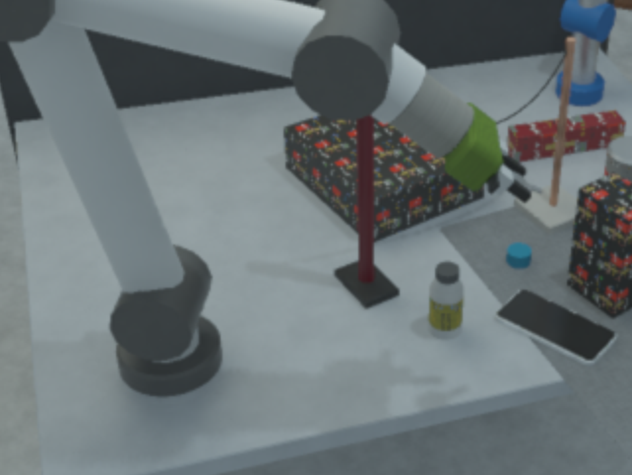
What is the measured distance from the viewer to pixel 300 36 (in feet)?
3.641

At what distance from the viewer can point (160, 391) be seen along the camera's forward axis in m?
1.395

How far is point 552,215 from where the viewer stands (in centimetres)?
163.7

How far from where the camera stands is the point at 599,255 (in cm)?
145.0

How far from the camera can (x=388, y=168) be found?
5.382ft

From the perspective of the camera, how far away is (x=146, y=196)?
50.92 inches

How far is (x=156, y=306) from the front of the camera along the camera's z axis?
1.327 meters

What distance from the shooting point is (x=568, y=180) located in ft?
5.689

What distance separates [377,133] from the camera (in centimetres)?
171.6

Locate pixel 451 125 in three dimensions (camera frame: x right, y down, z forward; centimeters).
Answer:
(13.5, -11.3, 114.6)
